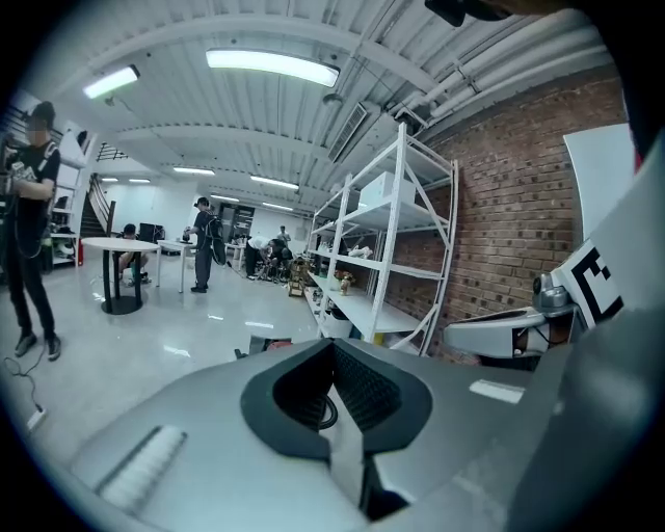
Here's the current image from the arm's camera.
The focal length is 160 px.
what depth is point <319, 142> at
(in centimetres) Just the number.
237.2

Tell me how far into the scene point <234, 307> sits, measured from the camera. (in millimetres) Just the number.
2011

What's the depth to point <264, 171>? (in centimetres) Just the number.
368.5

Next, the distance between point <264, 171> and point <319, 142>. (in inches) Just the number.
82.5

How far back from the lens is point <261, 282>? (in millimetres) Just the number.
3689

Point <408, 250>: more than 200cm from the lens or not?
no

